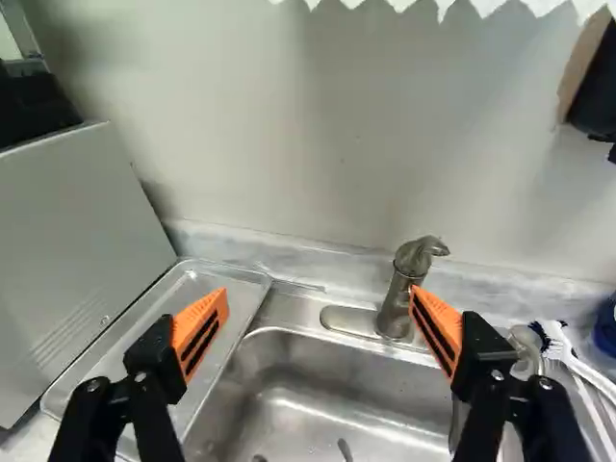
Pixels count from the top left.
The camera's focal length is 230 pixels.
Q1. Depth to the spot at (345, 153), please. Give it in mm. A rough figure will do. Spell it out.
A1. three hundred fifty-eight millimetres

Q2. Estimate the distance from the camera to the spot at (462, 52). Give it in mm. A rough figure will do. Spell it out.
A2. two hundred fifty-six millimetres

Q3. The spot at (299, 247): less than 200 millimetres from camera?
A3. no

